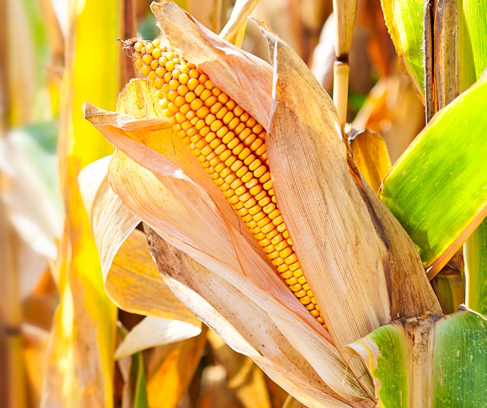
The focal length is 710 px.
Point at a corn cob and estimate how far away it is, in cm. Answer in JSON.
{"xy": [225, 153], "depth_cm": 36.4}
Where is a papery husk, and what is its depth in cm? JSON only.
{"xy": [338, 214], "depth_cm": 36.0}
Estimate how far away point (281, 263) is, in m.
0.385
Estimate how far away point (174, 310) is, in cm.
48.5
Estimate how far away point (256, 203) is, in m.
0.375
